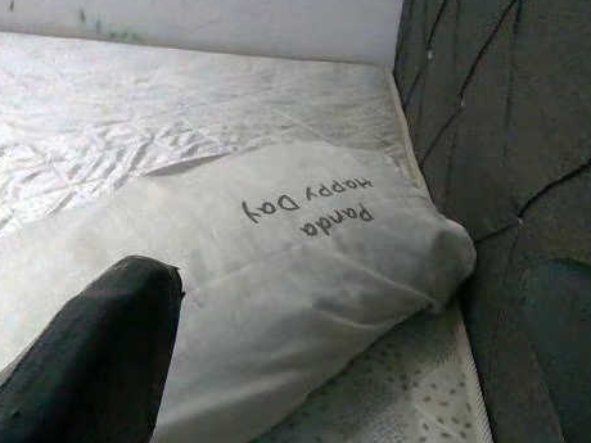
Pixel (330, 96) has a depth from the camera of 47.1 inches.
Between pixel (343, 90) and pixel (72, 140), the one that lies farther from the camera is pixel (343, 90).
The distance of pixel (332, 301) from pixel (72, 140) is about 27.1 inches.
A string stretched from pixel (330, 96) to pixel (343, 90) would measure 2.0 inches.
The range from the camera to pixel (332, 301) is 18.6 inches.
